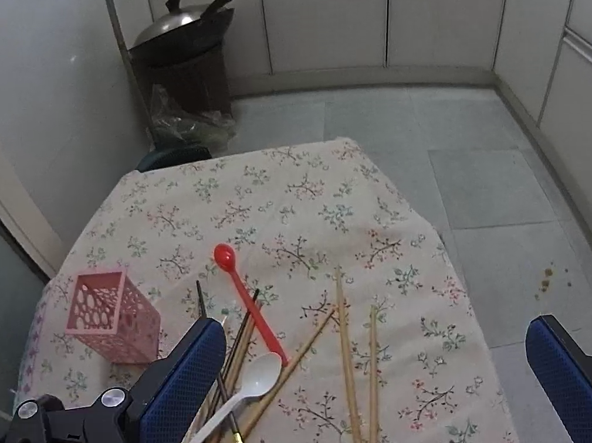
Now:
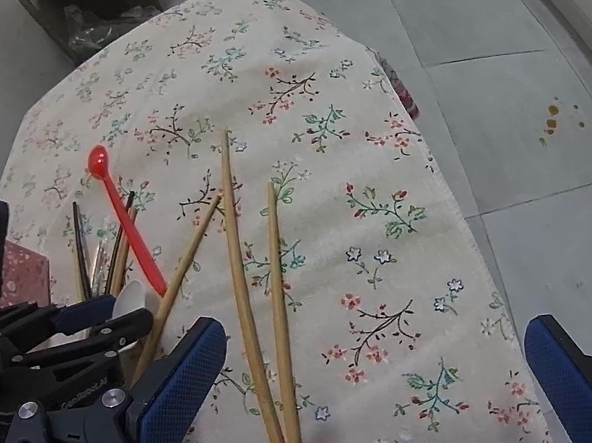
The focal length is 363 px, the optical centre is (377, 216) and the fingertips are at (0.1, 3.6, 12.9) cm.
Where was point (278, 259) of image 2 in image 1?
[375, 355]
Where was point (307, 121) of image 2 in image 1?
[395, 272]
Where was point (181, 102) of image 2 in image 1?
[304, 236]
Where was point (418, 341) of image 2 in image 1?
[455, 408]
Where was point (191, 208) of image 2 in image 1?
[311, 312]
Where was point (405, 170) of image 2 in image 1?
[455, 313]
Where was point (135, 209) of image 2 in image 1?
[260, 302]
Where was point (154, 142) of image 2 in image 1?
[279, 258]
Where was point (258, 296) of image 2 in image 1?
[358, 375]
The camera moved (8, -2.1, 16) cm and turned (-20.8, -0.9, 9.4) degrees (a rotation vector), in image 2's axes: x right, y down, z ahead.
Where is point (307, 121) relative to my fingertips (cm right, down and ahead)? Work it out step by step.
In image 1: (395, 272)
Lens distortion: small
Corrected for the turn = (395, 272) rotated by (20.8, 0.9, -9.4) degrees = (399, 135)
Disparity in x = 399 − 307 = 92 px
Pixels from centre = 399 − 377 = 22 px
Depth = (focal length × move right − pixels from centre × move ahead) ÷ disparity = (363 × 8 − 22 × 16) ÷ 92 = (2904 − 352) ÷ 92 = 2552 ÷ 92 = 27.7 cm
Right of the camera ≈ -5.5 cm
Down from the camera ≈ -7.6 cm
From the fingertips = (right, down, depth) − fingertips = (-5.5, -7.6, 27.7) − (0.1, 3.6, 12.9) = (-5.6, -11.2, 14.8) cm
Between the fingers? no
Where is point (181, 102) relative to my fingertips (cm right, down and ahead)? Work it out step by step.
In image 1: (304, 236)
Lens distortion: too large to triangulate
Depth ≈ 27.7 cm
Right of the camera ≈ -17.4 cm
Down from the camera ≈ -10.1 cm
From the fingertips = (right, down, depth) − fingertips = (-17.4, -10.1, 27.7) − (0.1, 3.6, 12.9) = (-17.5, -13.7, 14.8) cm
Between the fingers? no
